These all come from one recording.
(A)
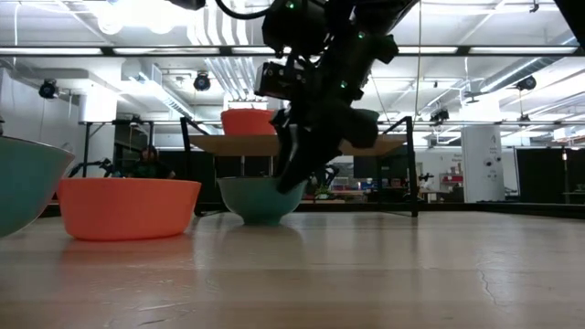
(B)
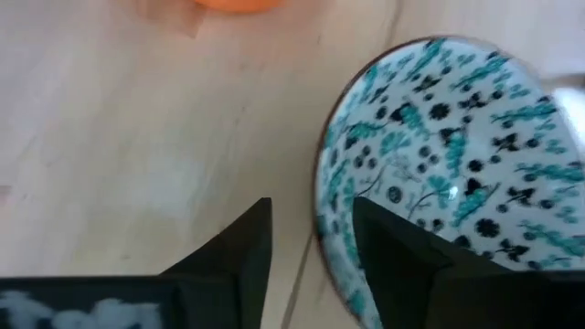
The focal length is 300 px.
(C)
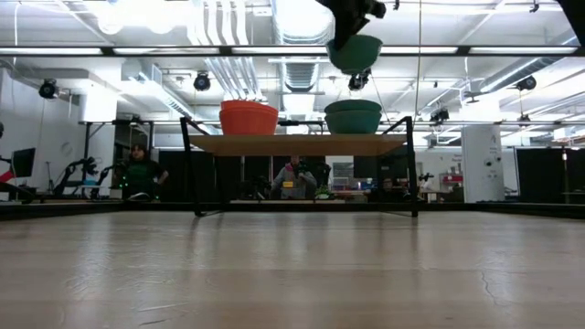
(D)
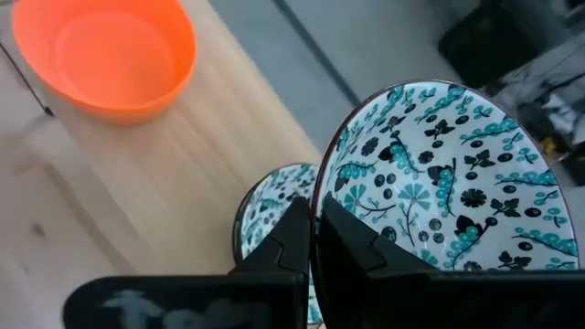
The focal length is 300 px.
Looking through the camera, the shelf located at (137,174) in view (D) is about 259mm away.
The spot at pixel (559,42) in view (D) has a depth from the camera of 1835mm.
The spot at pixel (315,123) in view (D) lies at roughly 1707mm from the camera.
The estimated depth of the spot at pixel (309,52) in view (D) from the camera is 1860mm.
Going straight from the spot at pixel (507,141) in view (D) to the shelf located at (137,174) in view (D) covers 267mm.
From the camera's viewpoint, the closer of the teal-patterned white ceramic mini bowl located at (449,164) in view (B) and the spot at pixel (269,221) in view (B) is the spot at pixel (269,221) in view (B).
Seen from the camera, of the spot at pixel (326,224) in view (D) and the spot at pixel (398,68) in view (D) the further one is the spot at pixel (398,68) in view (D).
